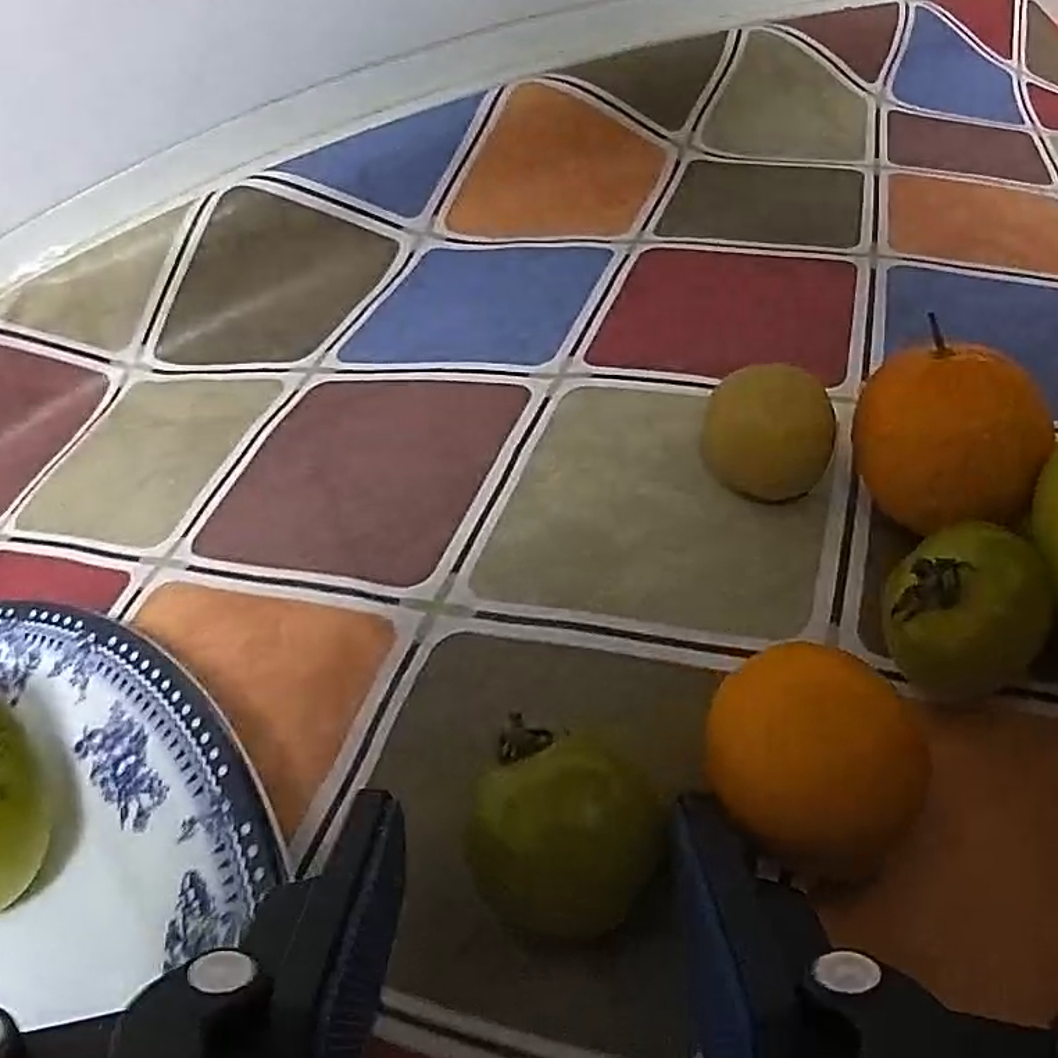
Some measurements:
To push the blue-and-white plate near (160,871) off the nearer of the photo's left and right edges, which side of it do I poke, right or left?
Answer:
right
When the blue-and-white plate near (160,871) is dragged toward the photo's centre, which side of it trails, right or left?
Answer:
left
